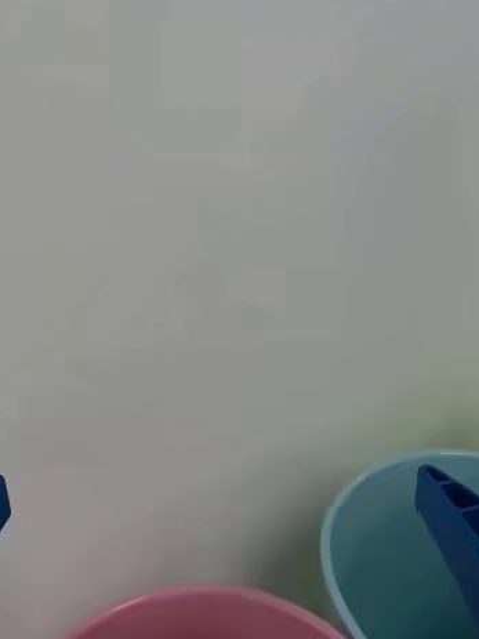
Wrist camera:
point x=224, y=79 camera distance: 27.1 centimetres
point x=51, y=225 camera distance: 25.6 centimetres
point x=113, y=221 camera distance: 26.6 centimetres
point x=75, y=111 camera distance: 24.9 centimetres
